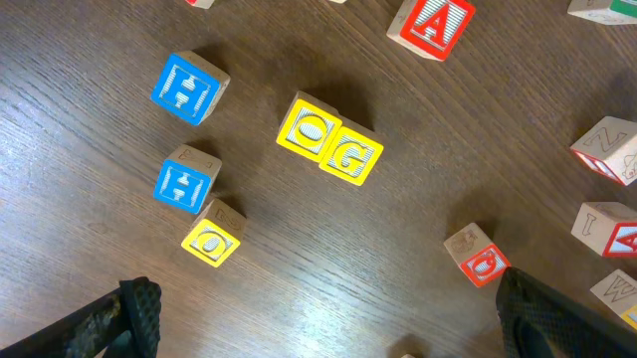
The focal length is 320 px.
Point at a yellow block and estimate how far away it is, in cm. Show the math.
Position in the image: (352, 154)
Edge pixels: (329, 145), (372, 167)
Apparent span = sqrt((372 - 329)^2 + (167 - 145)^2) = 48 px
Real span ≈ 3.1 cm
Distance = focal length * real span / apparent span = 320 * 3.1 / 48 = 20.7 cm
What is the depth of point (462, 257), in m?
0.243
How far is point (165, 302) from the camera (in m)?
0.281
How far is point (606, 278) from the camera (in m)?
0.285
